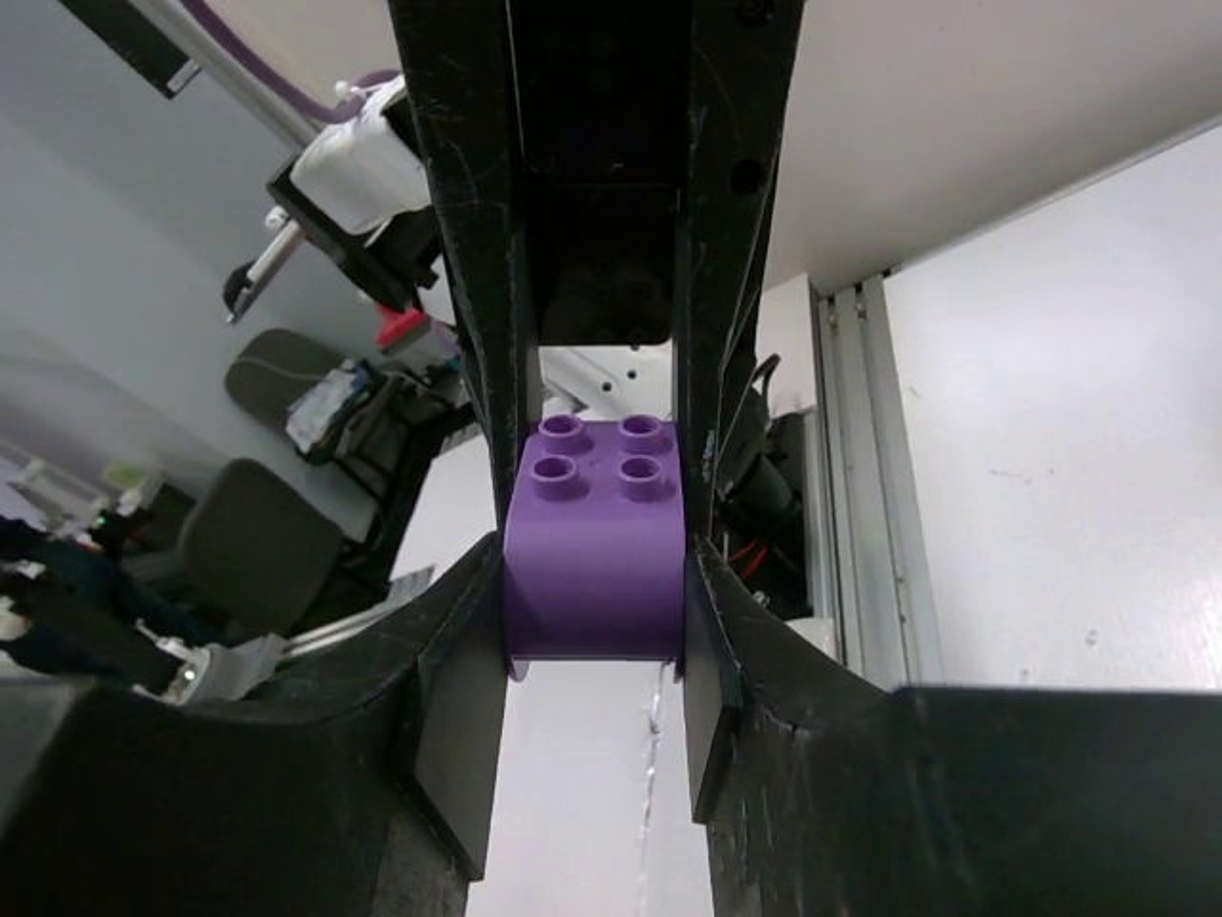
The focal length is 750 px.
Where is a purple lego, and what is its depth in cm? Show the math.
Location: (596, 543)
Endpoints: (505, 537), (684, 537)
Apparent size = 684 − 505 = 179 px
Physical size ≈ 3.1 cm
Distance = focal length × physical size / apparent size = 750 × 3.1 / 179 = 13.0 cm
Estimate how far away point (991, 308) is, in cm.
60.4
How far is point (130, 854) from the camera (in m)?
0.039
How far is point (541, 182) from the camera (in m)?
0.184
